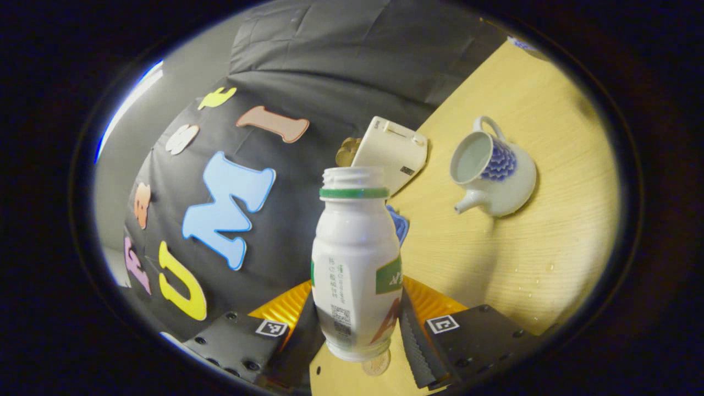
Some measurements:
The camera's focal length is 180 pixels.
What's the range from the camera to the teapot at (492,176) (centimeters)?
11.1 cm
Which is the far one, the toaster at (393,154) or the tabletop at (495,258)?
The toaster
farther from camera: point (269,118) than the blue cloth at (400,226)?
Yes
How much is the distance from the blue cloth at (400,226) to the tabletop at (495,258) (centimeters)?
23.7 cm
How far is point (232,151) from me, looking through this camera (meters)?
0.530 m
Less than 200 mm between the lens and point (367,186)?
Yes
